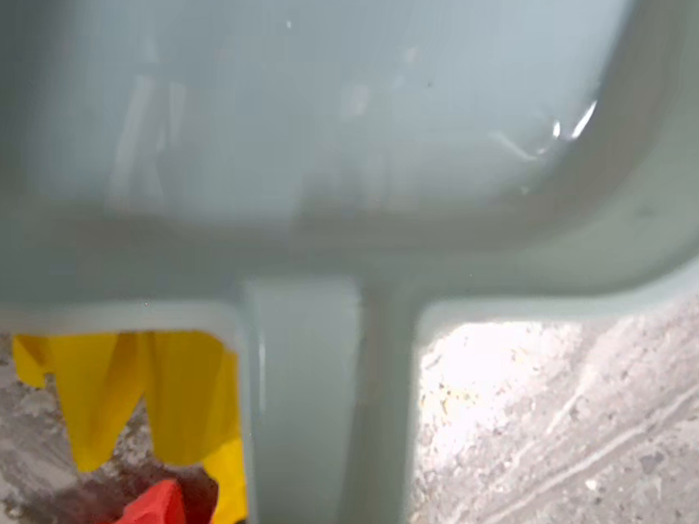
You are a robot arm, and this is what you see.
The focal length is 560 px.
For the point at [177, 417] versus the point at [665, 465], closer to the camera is the point at [177, 417].
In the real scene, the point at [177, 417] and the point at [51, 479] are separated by 5.3 cm, point to point.
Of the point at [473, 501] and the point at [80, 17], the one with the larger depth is the point at [473, 501].
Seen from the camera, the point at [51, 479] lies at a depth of 13.3 cm.
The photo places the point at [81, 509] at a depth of 13.7 cm.
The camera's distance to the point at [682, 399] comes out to 12.8 cm.
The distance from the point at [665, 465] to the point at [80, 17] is 15.1 cm.
